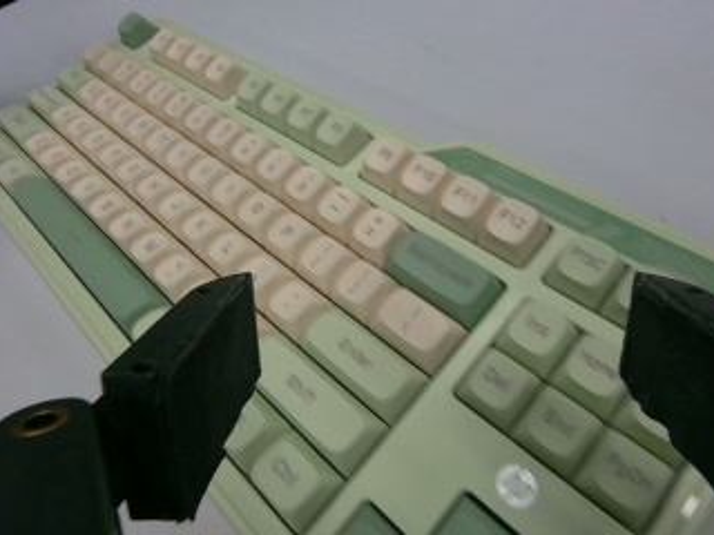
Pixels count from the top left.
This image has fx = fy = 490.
What's the z-distance of the point at column 601, row 288 from the camera? [centimeters]
Answer: 13.6 cm
What depth would a depth sensor at the camera report for the point at column 166, row 371? [centimeters]
Answer: 6.6 cm
how far between the point at column 275, row 230 and the point at column 706, row 195
[centimeters]
Answer: 17.4 cm
Checking: how far is the point at column 500, row 108 from my camera right now? [centimeters]
Answer: 24.2 cm
What's the depth of the point at column 706, row 195 in this frame? [centimeters]
Answer: 18.7 cm
Pick the nearer of the point at column 672, row 308 and the point at column 275, row 230.
Answer: the point at column 672, row 308
What is the distance between the camera and the point at column 268, row 50? [centimeters]
Answer: 32.2 cm
